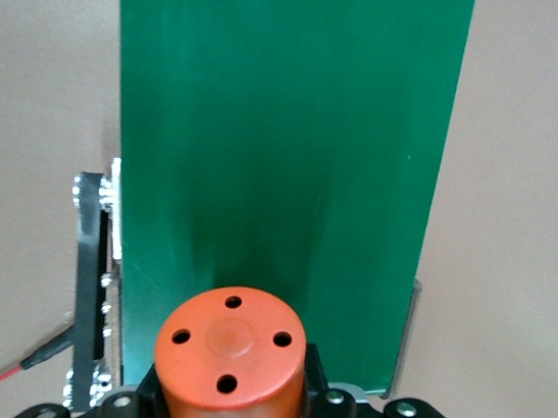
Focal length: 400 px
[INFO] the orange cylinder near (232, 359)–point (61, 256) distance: 17.8 centimeters.
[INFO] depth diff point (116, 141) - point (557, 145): -5.6 centimeters.
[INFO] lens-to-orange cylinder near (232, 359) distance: 11.3 centimeters.
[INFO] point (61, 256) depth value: 24.2 centimeters.
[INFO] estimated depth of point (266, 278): 19.3 centimeters.
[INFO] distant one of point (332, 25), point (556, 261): Point (556, 261).
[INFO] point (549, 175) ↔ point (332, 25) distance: 22.2 centimeters.
